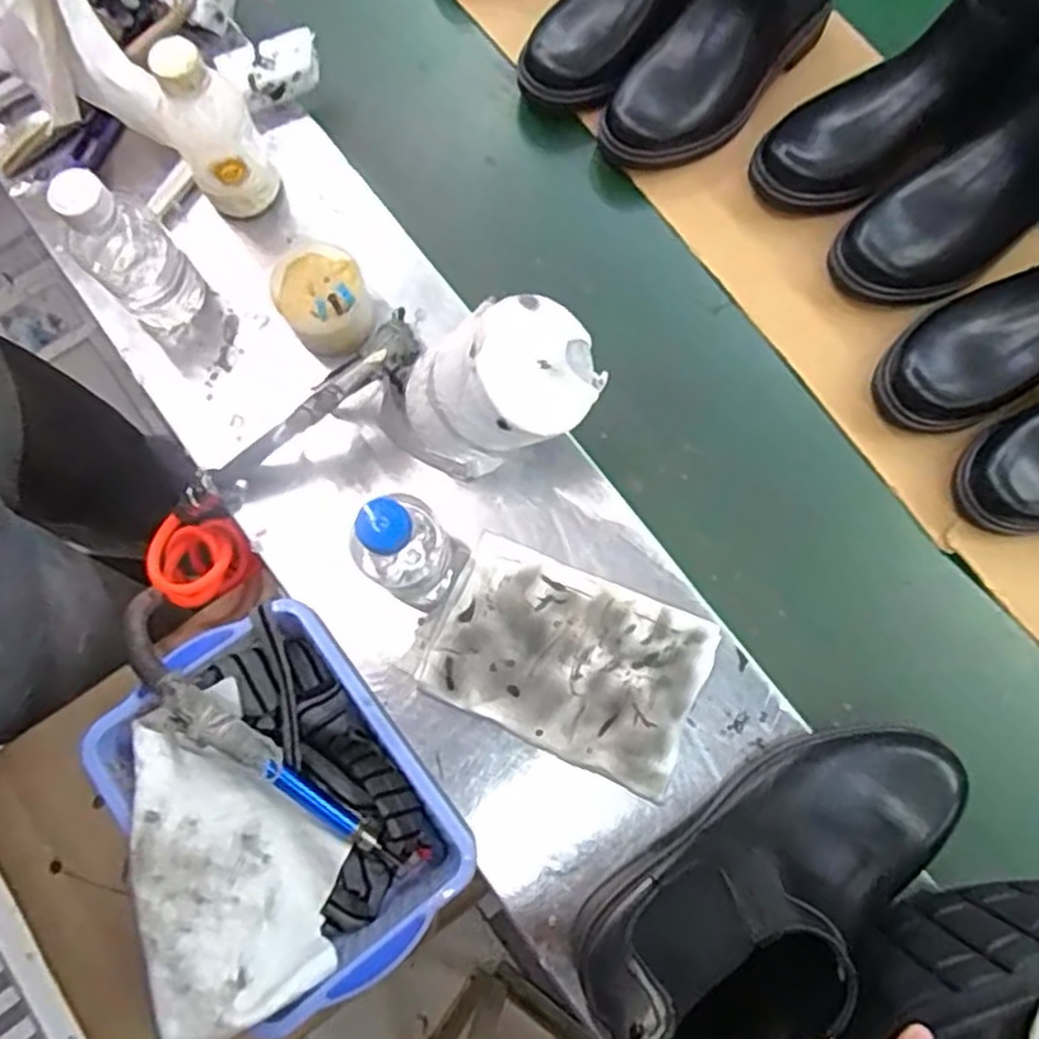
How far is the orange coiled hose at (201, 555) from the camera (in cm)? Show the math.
Edge pixels: (145, 561), (258, 561)
Real size across the view ≈ 8.5 cm
Size in the image = 258 − 145 = 113 px
Focal length ≈ 790 px
Distance from the camera = focal length × real size ÷ size in the image = 790 × 8.5 ÷ 113 = 59.4 cm
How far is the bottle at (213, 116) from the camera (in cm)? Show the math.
Edge pixels: (166, 37), (255, 216)
Real size across the view ≈ 14.3 cm
Size in the image = √((255 − 166)² + (216 − 37)²) = 200 px
Distance from the camera = focal length × real size ÷ size in the image = 790 × 14.3 ÷ 200 = 56.5 cm
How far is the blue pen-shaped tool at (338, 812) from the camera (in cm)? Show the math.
Edge pixels: (265, 768), (401, 863)
Real size across the view ≈ 11.0 cm
Size in the image = √((401 − 265)² + (863 − 768)²) = 166 px
Distance from the camera = focal length × real size ÷ size in the image = 790 × 11.0 ÷ 166 = 52.3 cm
